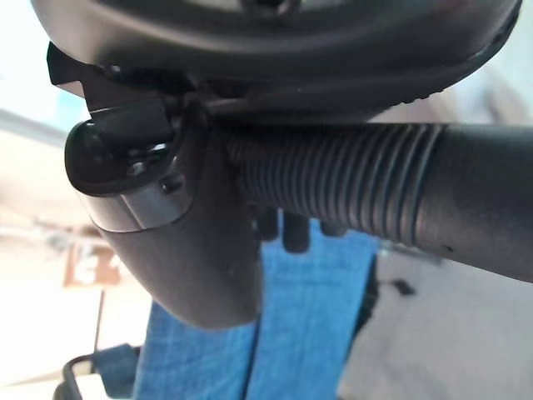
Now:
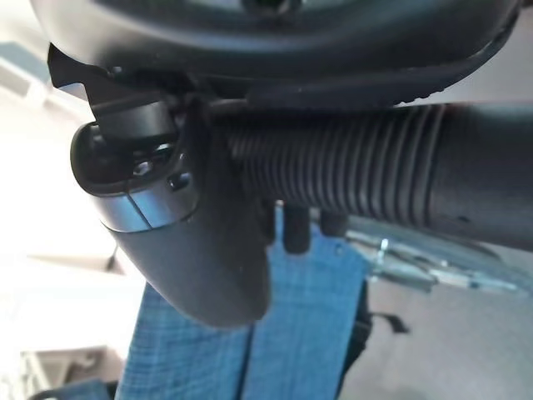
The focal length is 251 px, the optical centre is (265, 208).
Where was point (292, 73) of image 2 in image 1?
on the gripper
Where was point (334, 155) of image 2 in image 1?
moved
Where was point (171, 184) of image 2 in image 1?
moved
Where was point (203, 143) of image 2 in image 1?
on the gripper
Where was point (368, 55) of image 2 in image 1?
on the gripper
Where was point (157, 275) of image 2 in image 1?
on the gripper
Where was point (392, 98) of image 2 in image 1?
on the gripper
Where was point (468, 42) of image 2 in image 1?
on the gripper
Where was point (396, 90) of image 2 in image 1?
on the gripper
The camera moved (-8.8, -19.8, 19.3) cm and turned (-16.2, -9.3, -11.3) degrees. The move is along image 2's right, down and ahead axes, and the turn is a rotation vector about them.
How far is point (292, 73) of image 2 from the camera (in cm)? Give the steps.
Match in image 1: it moves with the camera, so can't triangulate
Depth by eye ~ 4.9 cm
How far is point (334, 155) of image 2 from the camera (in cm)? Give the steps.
Match in image 1: it moved, so can't triangulate
Depth by eye ~ 6.0 cm
